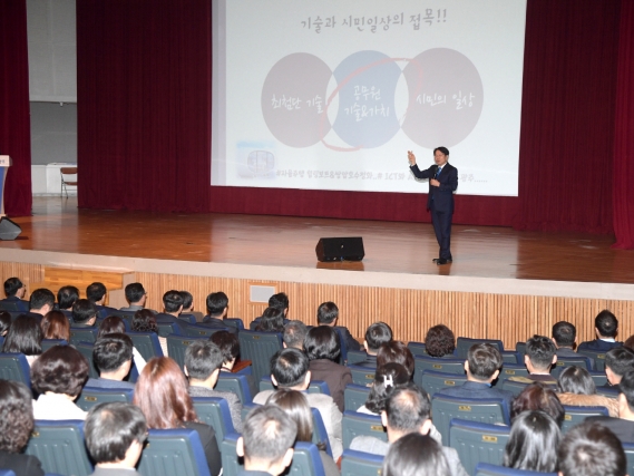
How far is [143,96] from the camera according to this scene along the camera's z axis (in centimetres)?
1449

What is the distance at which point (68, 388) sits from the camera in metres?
2.97

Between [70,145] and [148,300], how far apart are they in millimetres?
11107

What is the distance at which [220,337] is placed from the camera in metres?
4.06

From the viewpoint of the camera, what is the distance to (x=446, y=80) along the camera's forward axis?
11.4m

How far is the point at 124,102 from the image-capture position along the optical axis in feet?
48.3

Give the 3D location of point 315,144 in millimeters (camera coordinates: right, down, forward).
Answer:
(-17, -1455, 12313)

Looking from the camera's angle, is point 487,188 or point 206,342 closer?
point 206,342

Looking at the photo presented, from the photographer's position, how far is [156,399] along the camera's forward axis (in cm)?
277

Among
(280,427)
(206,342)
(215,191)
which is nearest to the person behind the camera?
(280,427)

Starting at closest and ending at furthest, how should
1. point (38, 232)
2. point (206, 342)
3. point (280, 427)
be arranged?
1. point (280, 427)
2. point (206, 342)
3. point (38, 232)

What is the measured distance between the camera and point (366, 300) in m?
7.21

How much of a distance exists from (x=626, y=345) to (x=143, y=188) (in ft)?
37.0

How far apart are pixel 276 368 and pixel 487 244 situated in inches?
264

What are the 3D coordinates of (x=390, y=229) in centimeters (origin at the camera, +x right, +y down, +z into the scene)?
(107, -13, 1149)

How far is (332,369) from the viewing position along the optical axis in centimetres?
395

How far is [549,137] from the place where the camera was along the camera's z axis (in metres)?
11.4

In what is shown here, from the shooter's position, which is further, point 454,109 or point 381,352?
point 454,109

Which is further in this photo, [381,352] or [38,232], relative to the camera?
[38,232]

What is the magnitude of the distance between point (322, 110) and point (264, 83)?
1158 millimetres

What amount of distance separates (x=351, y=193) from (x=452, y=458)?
10.6 meters

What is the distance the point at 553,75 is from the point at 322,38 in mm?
3498

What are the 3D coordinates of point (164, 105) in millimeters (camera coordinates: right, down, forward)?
(-2756, -2394, 14311)
